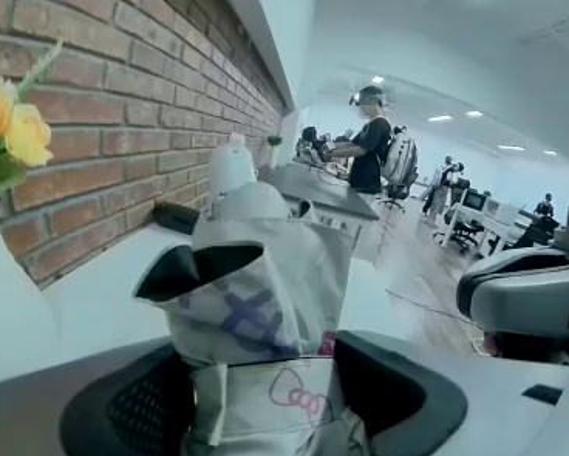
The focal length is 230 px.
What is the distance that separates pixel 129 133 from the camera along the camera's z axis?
39.1 centimetres

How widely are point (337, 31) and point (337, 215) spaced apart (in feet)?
8.36

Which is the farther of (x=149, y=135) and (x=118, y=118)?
(x=149, y=135)

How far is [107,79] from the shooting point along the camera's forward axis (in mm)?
290

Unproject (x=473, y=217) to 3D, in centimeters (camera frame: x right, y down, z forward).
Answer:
(272.6, -14.1, 291.1)

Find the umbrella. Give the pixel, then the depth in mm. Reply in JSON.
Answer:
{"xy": [263, 289], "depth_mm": 60}

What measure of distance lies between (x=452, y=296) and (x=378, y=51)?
286.9cm

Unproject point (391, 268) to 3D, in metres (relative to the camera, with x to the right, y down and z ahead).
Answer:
(1.207, 0.451, 2.516)

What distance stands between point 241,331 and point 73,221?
422mm

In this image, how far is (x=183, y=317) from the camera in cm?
5.9

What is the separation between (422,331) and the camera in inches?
63.54

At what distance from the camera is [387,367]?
0.193 ft

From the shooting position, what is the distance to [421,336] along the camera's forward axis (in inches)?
61.54

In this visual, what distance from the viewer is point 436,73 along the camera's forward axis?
2312 millimetres

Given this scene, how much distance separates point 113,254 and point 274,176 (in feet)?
4.14

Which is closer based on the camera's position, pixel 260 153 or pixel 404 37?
pixel 260 153

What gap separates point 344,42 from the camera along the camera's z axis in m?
2.32

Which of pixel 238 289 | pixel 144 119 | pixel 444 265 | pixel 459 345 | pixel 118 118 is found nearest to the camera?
pixel 238 289
